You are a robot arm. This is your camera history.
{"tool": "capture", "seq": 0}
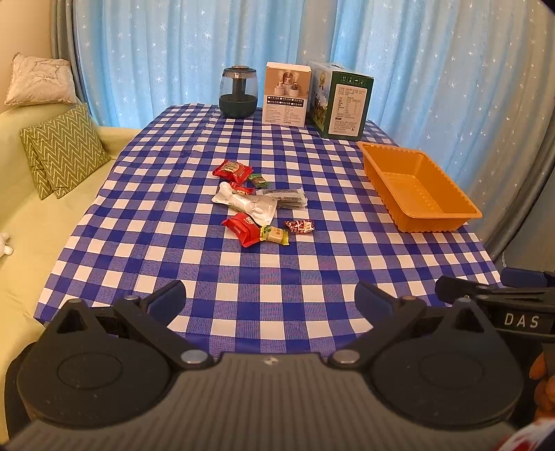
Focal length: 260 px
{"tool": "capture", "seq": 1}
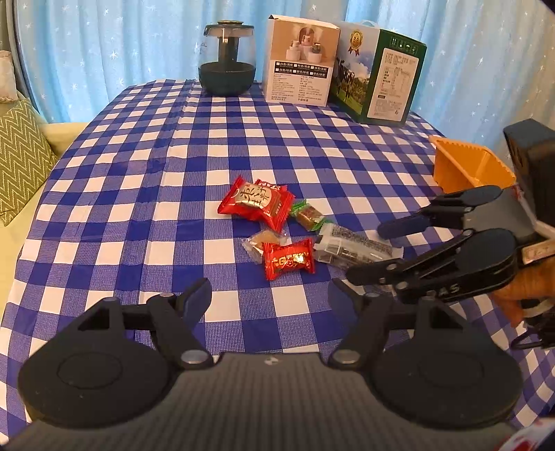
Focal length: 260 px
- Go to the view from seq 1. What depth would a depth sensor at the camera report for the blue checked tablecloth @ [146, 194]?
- 10.8in
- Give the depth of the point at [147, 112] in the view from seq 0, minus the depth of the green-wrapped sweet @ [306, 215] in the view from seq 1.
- 35.7in
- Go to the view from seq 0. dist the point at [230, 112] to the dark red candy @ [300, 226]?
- 20.8in
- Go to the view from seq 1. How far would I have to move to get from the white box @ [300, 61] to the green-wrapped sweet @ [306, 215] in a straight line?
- 14.2in
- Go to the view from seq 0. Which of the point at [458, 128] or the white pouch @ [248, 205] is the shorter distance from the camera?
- the white pouch @ [248, 205]
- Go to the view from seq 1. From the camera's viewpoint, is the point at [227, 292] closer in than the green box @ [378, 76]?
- yep
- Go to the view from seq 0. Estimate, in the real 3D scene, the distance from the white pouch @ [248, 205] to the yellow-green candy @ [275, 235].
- 3.0in
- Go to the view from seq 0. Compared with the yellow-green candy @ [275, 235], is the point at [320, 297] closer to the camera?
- yep
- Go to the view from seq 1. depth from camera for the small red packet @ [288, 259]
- 8.6in
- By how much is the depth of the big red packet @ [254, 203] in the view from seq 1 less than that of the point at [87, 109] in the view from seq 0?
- 32.0in
